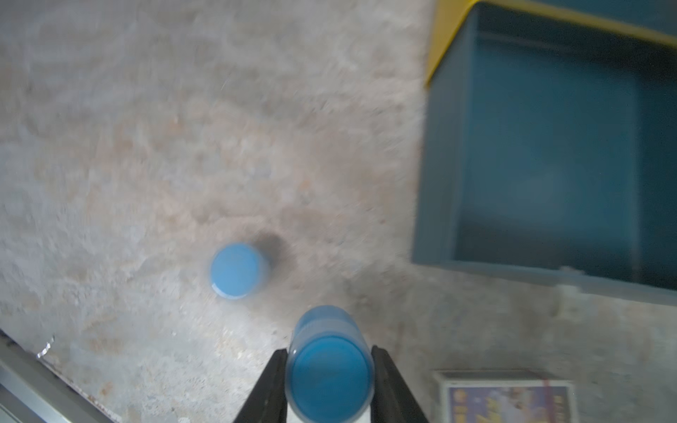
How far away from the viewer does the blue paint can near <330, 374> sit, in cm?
8.3cm

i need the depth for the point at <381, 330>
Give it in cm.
17.3cm

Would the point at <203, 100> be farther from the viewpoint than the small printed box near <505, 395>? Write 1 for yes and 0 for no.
1

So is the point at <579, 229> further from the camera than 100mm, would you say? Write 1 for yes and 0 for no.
1

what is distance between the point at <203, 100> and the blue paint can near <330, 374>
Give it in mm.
217mm

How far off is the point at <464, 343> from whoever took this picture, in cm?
17.3cm

